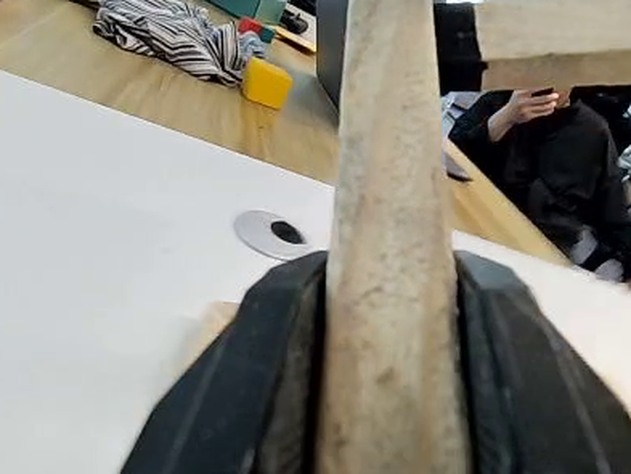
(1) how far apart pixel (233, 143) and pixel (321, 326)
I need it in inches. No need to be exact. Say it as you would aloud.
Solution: Seventeen inches.
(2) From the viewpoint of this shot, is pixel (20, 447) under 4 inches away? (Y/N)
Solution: N.
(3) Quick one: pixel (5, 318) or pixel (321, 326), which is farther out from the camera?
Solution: Pixel (5, 318).
